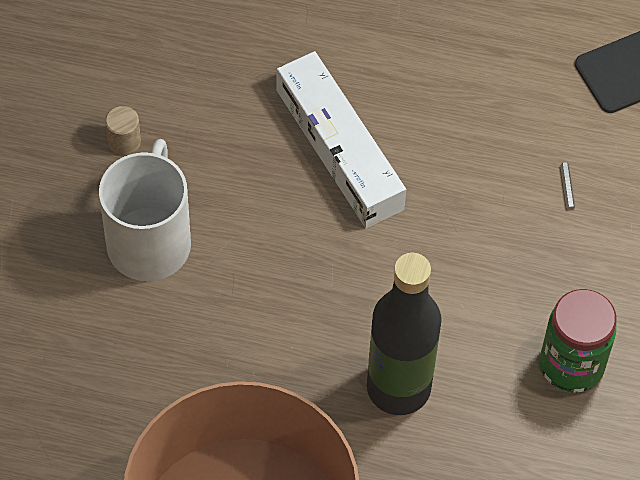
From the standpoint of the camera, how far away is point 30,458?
1984mm

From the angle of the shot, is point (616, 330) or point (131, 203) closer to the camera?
point (616, 330)

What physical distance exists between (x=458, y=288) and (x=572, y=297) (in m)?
0.151

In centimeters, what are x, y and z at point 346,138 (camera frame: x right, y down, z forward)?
(2.5, -9.7, 210.4)

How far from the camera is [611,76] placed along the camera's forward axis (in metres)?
2.183

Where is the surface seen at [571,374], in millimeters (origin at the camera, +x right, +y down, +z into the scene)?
(228, 122, 1987)

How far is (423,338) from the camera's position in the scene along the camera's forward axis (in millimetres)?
1886

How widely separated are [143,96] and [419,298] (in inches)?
18.13

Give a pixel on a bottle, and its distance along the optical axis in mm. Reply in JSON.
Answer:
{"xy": [404, 340], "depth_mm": 1883}

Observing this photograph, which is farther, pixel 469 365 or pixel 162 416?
pixel 469 365

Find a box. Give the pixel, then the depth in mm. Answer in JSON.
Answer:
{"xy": [341, 139], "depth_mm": 2103}

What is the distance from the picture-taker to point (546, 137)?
2.158 metres

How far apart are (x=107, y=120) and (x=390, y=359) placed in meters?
0.395

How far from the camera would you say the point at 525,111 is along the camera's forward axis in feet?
7.125

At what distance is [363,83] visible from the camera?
2.184 m

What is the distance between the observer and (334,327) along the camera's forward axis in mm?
2053

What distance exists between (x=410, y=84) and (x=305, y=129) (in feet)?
0.399

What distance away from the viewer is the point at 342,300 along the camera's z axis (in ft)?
6.782

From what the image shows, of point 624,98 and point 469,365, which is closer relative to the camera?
point 469,365
